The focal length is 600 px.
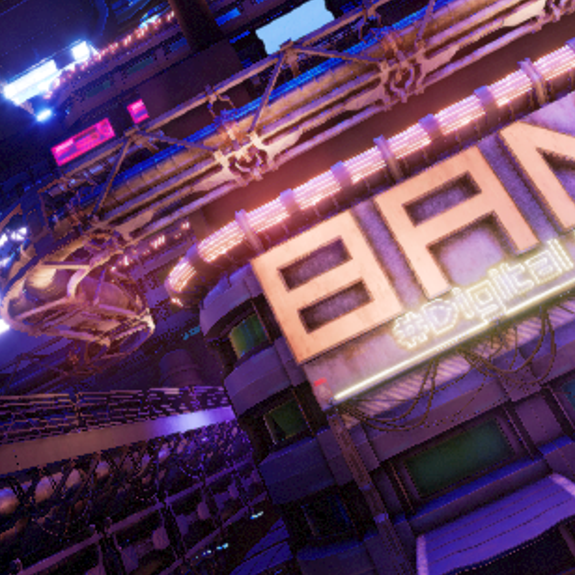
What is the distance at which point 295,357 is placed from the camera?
17.2 m

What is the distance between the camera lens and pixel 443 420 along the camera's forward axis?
1790 cm

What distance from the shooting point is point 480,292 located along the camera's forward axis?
17.1m

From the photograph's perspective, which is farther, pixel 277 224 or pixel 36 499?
pixel 277 224

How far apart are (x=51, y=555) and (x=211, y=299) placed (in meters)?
8.96

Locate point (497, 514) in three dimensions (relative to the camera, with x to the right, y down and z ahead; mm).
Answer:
(5013, 5324, 15438)

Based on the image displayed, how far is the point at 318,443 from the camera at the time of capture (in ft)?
60.5

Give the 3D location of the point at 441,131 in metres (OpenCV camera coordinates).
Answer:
(4.73, -4.89, 18.16)

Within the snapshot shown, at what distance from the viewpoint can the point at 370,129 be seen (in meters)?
22.9

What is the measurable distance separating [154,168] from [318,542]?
12.4 metres

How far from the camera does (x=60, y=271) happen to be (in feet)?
68.8

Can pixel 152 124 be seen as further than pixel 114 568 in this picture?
No

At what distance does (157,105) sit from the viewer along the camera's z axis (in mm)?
22752

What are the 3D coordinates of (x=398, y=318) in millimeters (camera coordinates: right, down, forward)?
(3114, 765, 17362)

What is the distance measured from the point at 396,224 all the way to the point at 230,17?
48.1 metres

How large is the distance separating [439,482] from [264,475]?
5.64 metres

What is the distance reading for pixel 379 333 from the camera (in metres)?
17.5

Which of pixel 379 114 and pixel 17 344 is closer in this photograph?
pixel 379 114

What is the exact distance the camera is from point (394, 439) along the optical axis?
1809 cm

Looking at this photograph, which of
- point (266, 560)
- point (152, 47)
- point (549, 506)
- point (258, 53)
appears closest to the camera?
point (549, 506)

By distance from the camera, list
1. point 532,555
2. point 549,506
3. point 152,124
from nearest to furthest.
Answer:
point 549,506 → point 152,124 → point 532,555

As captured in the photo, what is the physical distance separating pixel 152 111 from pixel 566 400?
685 inches

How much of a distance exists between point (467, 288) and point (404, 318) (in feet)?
6.45
